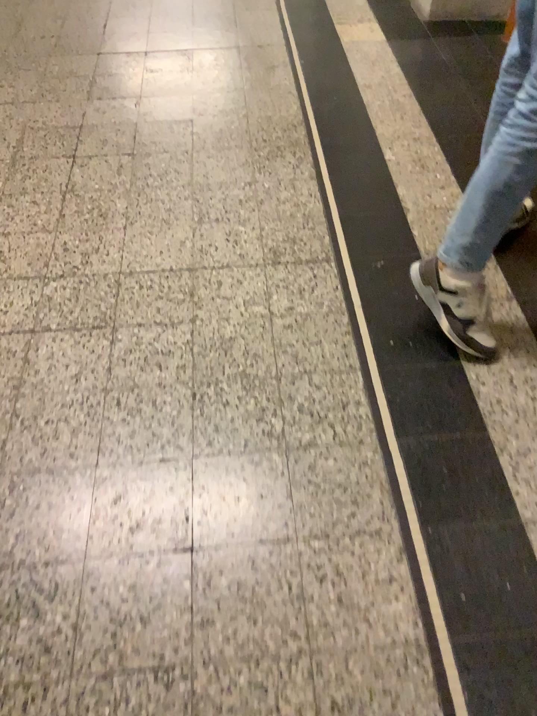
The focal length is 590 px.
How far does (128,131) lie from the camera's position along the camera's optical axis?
2.16m

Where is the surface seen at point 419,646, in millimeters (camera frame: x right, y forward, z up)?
(262, 1021, -508)

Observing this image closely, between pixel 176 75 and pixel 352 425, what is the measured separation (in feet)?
5.95

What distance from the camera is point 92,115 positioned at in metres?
2.24

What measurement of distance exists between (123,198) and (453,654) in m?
1.54

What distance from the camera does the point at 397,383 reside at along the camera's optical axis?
1.39 meters

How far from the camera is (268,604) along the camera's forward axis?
1.07 m

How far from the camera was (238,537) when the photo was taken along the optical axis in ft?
3.77

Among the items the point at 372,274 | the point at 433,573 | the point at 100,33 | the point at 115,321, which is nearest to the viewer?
the point at 433,573

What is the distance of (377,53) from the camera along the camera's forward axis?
8.40 ft

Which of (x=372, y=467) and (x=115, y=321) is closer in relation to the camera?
(x=372, y=467)

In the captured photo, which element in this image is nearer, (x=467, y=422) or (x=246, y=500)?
(x=246, y=500)

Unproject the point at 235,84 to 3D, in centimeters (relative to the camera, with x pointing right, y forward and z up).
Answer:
(-13, 240, 108)

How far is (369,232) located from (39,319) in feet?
3.15

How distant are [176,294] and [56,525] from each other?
0.68 metres

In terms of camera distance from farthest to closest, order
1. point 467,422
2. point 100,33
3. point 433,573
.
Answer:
point 100,33, point 467,422, point 433,573

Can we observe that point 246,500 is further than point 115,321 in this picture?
No

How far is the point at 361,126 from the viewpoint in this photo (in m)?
2.17

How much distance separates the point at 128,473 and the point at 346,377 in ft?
1.77

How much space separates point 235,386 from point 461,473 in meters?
0.53

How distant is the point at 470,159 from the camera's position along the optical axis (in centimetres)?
200

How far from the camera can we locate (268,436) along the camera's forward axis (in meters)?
1.30

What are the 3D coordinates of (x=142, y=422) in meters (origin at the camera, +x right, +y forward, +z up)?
(-0.28, 1.32, -0.16)
